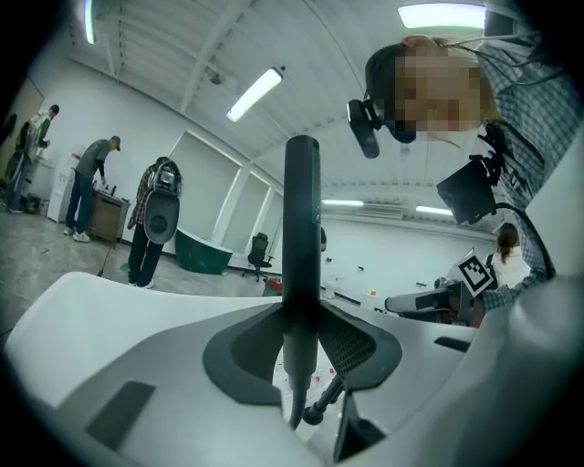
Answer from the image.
**How far away from the viewer does the point at [253, 235] sit?
(A) 597 centimetres
(B) 146 centimetres
(C) 233 centimetres
(D) 373 centimetres**
D

**Who is nearer to the camera, the point at [200, 157] or the point at [270, 218]?
(A) the point at [200, 157]
(B) the point at [270, 218]**
A

**Let me know the depth of the point at [389, 251].
(A) 354 centimetres
(B) 752 centimetres**
A

**Measured from the camera, is the point at [328, 186] farther than the point at [192, 291]?
(A) Yes
(B) No**
A

**From the camera, how far is the point at [272, 218]?
(A) 263 centimetres
(B) 416 centimetres**
B

